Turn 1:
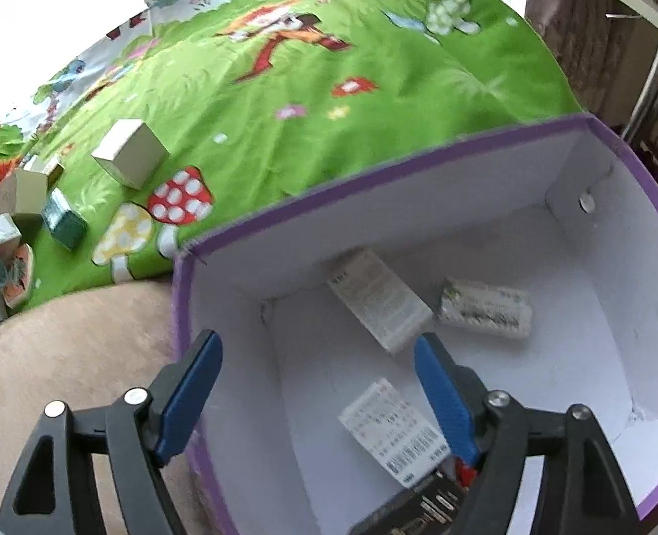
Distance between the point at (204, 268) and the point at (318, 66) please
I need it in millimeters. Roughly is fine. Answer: 192mm.
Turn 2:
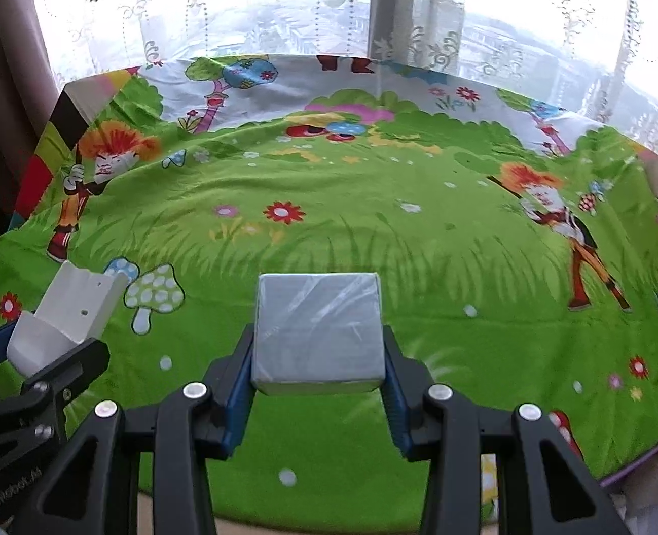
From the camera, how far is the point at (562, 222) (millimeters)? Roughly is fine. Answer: 305mm.
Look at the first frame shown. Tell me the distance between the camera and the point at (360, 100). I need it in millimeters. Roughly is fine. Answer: 194mm.
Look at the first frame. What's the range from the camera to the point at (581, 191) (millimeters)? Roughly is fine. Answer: 194mm.
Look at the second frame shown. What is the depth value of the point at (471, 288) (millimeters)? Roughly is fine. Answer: 243mm.
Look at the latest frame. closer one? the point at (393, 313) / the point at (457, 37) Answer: The point at (393, 313).
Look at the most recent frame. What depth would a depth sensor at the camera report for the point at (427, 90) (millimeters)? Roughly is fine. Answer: 473mm.
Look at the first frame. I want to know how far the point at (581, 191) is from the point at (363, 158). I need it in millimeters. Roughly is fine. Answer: 196mm.
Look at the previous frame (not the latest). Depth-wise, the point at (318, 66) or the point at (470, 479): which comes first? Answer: The point at (470, 479).
